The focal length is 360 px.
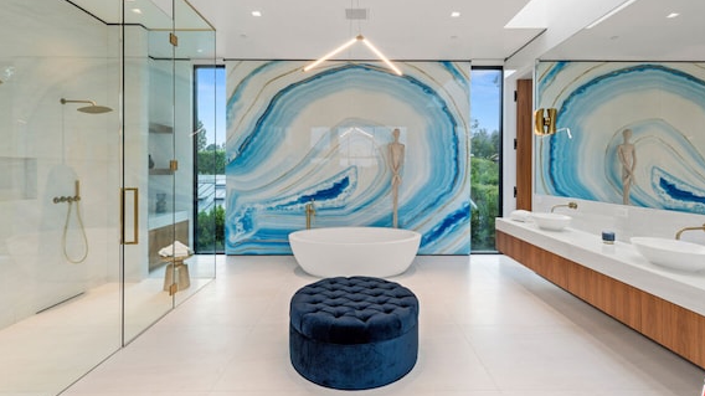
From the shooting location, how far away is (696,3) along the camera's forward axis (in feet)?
7.55

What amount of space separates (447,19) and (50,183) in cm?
376

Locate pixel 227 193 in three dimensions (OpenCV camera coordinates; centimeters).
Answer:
(-180, -7, 524)

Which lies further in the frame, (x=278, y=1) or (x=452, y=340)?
(x=278, y=1)

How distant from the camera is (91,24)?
8.70 feet

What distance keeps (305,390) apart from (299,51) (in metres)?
4.07

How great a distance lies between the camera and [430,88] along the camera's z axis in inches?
201

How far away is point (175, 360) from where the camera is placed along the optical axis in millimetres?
2395

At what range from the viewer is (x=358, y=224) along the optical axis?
17.2 ft

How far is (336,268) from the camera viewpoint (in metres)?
4.03

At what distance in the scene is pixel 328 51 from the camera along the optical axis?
4.80 metres

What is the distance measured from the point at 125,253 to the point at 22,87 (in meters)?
1.28

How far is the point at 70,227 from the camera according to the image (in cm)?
267

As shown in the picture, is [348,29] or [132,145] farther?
[348,29]

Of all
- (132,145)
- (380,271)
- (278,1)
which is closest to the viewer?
(132,145)

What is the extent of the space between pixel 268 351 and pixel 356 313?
766mm

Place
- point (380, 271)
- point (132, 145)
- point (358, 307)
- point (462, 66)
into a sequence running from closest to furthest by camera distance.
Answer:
point (358, 307), point (132, 145), point (380, 271), point (462, 66)

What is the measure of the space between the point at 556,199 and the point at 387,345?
295cm

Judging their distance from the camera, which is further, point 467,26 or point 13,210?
point 467,26

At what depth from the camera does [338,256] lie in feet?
13.0

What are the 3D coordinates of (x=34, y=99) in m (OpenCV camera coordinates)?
(-2.08, -0.64, 2.37)

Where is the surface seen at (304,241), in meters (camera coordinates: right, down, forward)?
(-0.53, 0.49, 4.09)

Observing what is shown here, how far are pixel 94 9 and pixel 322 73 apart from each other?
9.60 ft
